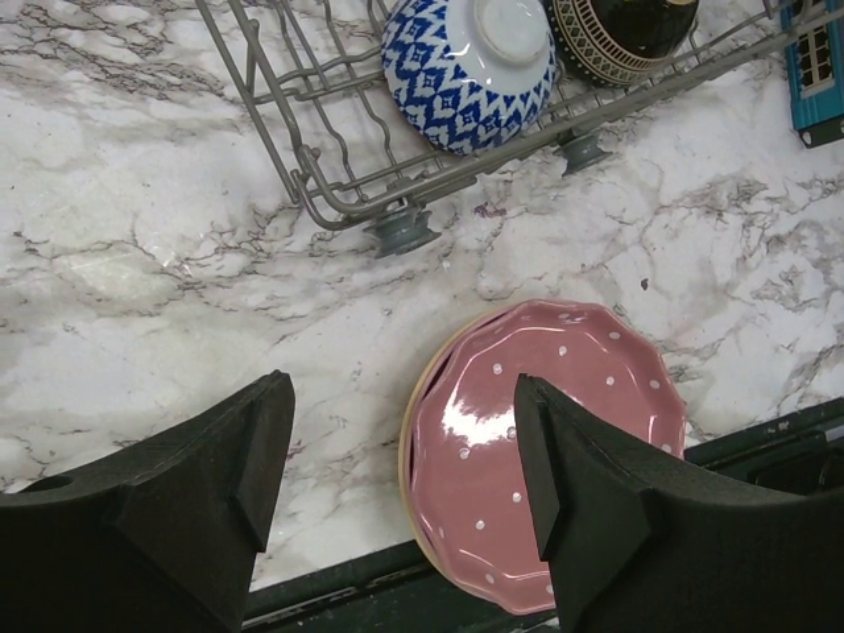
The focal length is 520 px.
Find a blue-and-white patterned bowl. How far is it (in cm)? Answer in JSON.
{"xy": [470, 65], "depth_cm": 28.8}
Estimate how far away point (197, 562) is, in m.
0.089
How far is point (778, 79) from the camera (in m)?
0.470
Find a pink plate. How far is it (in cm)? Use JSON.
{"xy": [470, 508], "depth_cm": 32.1}
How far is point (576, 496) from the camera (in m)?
0.093
